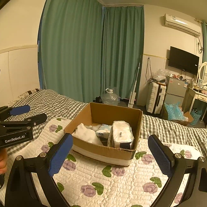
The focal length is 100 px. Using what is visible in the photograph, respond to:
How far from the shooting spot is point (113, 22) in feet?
5.602

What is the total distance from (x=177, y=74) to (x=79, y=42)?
195.8 centimetres

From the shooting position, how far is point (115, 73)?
2203 mm

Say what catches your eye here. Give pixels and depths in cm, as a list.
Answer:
- open cardboard box [124, 155]: 22.5 cm
- white cloth [87, 133]: 30.8 cm
- blue-and-white tissue pack [103, 131]: 35.0 cm
- white flowered quilt [119, 180]: 22.8 cm
- large wrapped tissue pack [122, 133]: 24.0 cm

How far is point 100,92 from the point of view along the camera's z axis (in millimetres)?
2438

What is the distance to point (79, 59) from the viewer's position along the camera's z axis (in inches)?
57.16

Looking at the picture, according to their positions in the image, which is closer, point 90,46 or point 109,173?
point 109,173

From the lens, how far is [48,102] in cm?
64.8

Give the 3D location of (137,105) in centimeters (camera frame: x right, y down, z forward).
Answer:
(77.9, 5.3, 214.7)

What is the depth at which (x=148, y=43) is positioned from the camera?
63.59 inches

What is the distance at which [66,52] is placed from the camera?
3.825ft

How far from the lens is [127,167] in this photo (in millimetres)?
266

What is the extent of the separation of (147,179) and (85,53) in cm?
181.6

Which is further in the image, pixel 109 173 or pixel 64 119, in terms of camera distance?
pixel 64 119

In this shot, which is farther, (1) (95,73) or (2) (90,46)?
(1) (95,73)

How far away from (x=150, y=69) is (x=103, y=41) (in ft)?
4.038

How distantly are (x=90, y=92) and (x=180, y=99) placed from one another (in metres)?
1.793

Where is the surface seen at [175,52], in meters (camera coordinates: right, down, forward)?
(1.401, -1.042, 1.371)
